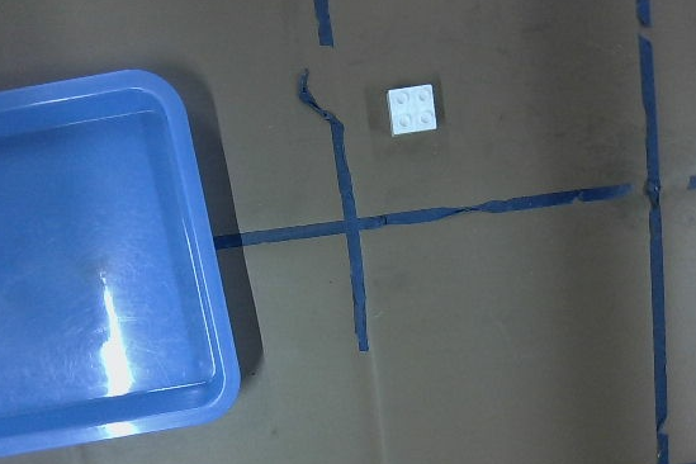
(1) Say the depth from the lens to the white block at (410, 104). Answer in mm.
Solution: 427
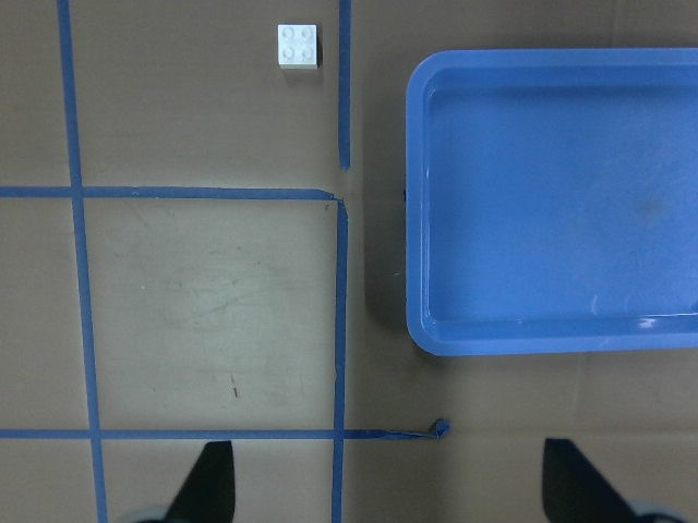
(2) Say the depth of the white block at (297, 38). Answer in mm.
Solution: 430
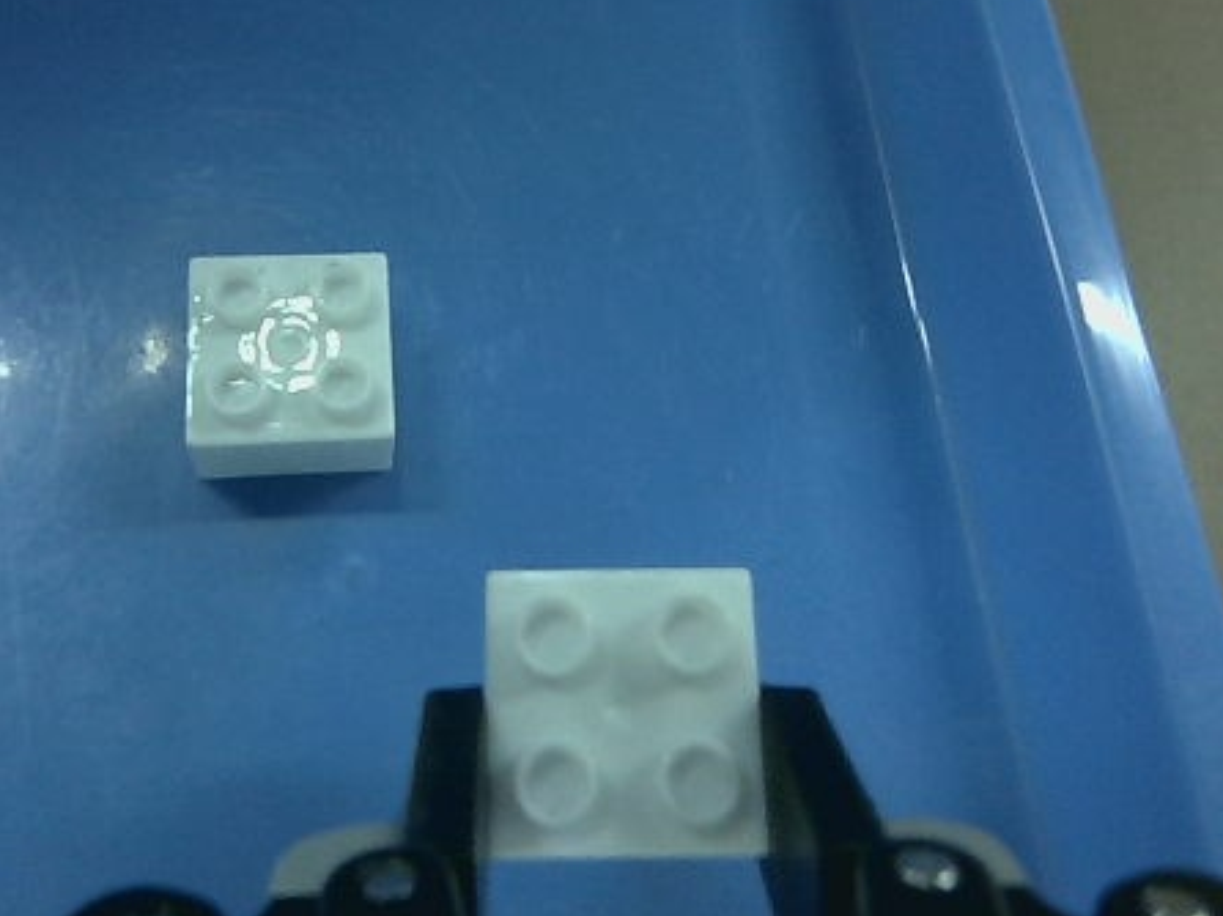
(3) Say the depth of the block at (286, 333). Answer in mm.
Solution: 202
